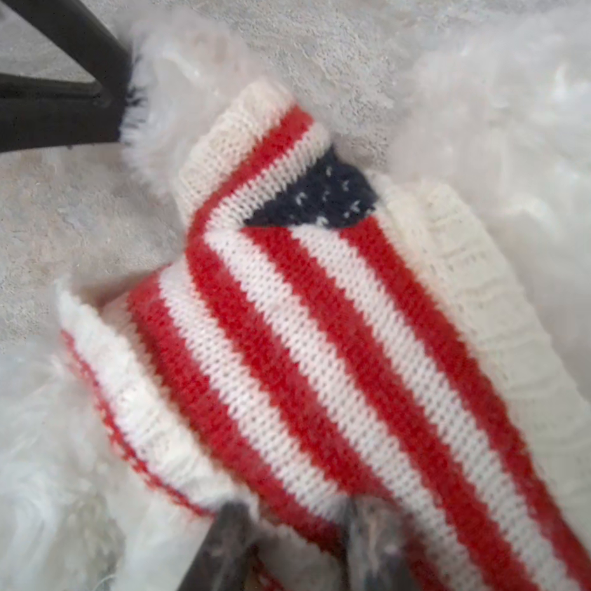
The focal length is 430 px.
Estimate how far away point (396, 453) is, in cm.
8.8
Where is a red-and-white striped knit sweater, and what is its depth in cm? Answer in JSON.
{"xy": [330, 361], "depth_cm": 9.2}
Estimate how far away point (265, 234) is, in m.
0.103
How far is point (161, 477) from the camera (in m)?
0.093
